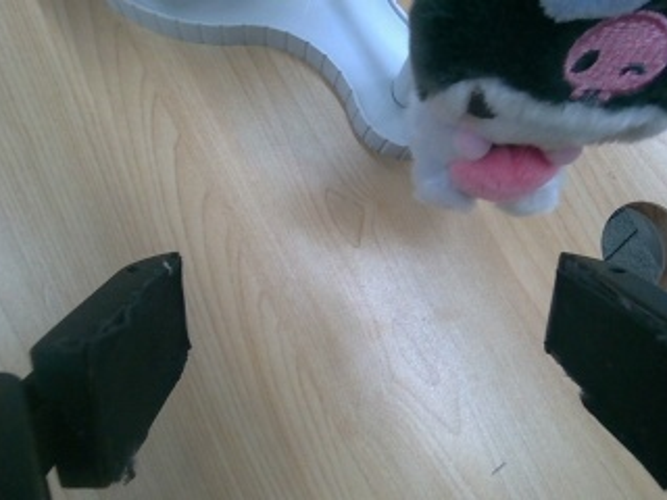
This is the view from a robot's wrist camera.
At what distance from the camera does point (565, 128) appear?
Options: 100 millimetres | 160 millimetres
100 millimetres

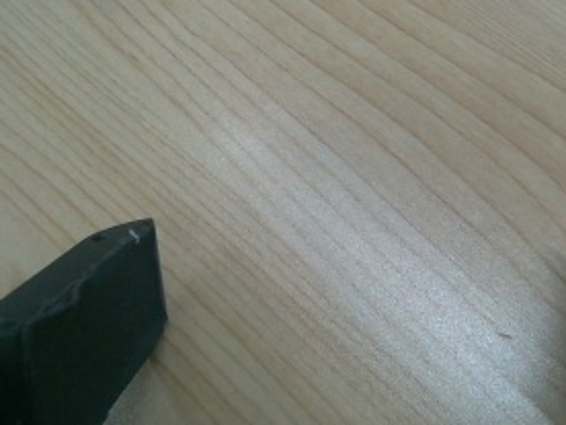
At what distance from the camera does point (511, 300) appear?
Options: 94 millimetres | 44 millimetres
94 millimetres

